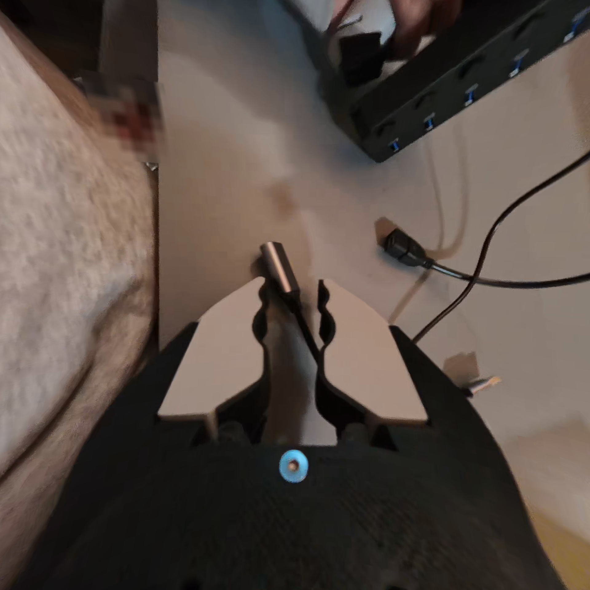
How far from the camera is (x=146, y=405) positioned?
6.5 centimetres

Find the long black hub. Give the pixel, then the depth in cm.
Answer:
(447, 96), 13.8 cm

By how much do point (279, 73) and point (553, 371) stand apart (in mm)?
341

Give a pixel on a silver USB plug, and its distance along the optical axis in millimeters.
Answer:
(281, 268), 137 millimeters

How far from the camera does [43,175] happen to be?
0.377 ft

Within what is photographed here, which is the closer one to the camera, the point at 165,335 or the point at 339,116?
the point at 165,335

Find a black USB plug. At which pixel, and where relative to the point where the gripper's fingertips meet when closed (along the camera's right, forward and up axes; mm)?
(403, 249), offset (75, 24, 24)

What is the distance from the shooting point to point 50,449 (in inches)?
4.41

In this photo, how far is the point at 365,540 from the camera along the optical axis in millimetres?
41

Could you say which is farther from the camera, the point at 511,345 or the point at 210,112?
the point at 511,345

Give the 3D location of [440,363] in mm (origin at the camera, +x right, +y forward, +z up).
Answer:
(110, 188, -52)

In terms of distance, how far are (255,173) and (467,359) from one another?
0.688ft

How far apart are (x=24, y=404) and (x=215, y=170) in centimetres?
14.2

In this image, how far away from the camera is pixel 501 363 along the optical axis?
0.687 feet

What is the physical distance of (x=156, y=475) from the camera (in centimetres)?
4.9

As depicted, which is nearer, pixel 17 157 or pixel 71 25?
pixel 17 157

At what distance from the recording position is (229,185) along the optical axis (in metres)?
0.15

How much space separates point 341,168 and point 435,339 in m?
0.14

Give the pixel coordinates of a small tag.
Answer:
(485, 385)

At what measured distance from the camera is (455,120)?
0.732ft

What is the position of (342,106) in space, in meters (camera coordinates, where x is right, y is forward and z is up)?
(0.035, 0.183, 0.139)
